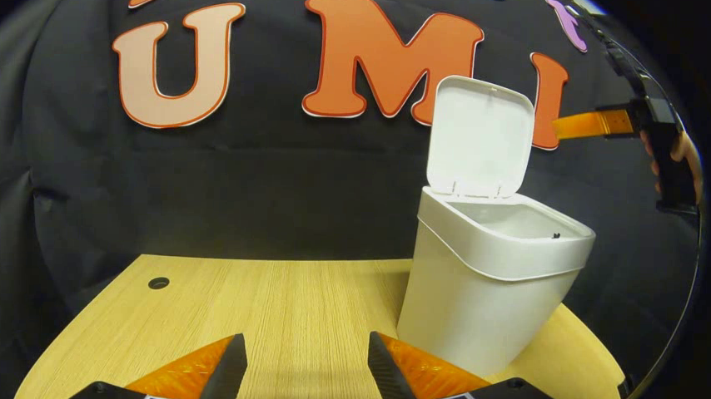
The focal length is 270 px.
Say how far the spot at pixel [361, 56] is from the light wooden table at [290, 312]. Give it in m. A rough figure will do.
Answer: Roughly 0.55 meters
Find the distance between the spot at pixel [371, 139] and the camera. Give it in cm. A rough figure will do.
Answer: Roughly 50 centimeters
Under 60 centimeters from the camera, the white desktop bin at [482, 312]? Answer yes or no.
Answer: Yes
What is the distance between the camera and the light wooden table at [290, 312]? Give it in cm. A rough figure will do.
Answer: Roughly 45 centimeters
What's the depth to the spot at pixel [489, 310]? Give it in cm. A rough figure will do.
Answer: Roughly 23 centimeters
